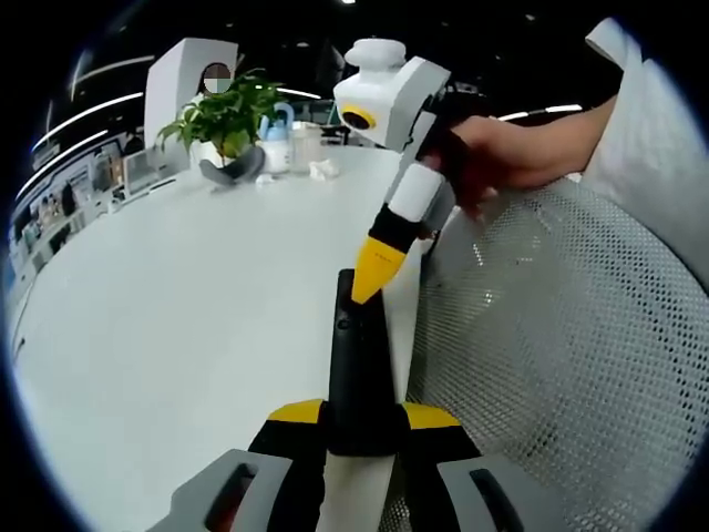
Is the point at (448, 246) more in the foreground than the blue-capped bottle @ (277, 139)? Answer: Yes.
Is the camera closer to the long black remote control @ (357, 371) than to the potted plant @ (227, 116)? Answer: Yes.
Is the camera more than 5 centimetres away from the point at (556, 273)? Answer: Yes.
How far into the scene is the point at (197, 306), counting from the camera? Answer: Roughly 16.9 centimetres from the viewpoint.
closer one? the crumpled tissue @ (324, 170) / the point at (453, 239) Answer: The point at (453, 239), by the look of it.
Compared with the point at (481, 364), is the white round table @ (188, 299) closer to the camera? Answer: No.
